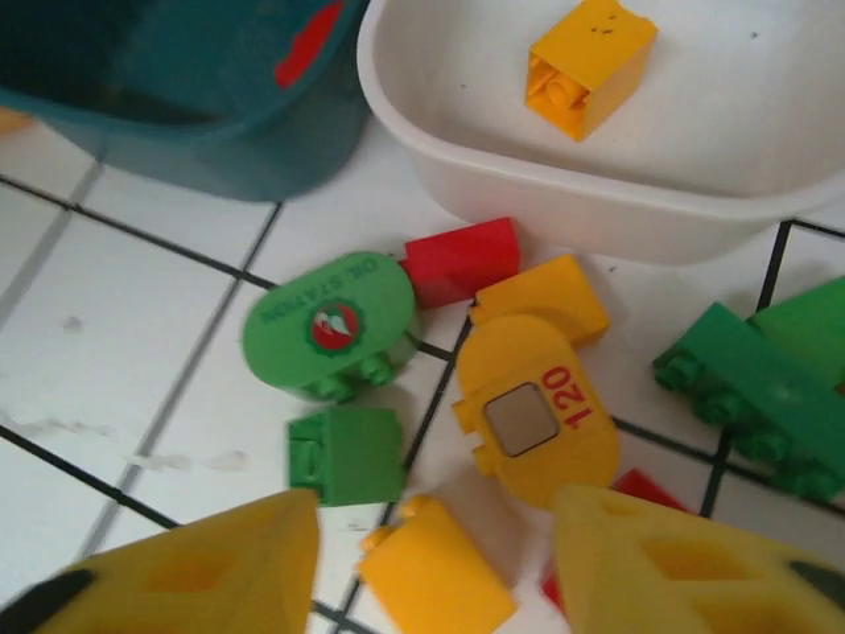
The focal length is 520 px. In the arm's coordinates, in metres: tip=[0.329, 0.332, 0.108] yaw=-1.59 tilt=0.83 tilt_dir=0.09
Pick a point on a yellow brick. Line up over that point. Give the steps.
Yellow brick: pixel (436, 575)
Spot straight below the gripper: (458, 517)
Error right in the image ≈ -0.008 m
Error up in the image ≈ -0.016 m
Image right, in the arm's axes = (cos(yaw), sin(yaw)) = (cos(-1.59), sin(-1.59)) = (-0.019, -1.000)
Image up, in the arm's axes = (-sin(yaw), cos(yaw)) = (1.000, -0.019)
Move = error right * image right + error up * image up = -0.008 * (-0.019, -1.000) + (-0.016) * (1.000, -0.019) = (-0.016, 0.008) m
Target = tip + move = (0.329, 0.332) + (-0.016, 0.008) = (0.313, 0.340) m
Length of the move = sqrt((-0.016)^2 + 0.008^2) = 0.018 m
Lined up before moving (within 0.02 m)? 0.018 < 0.02, so yes
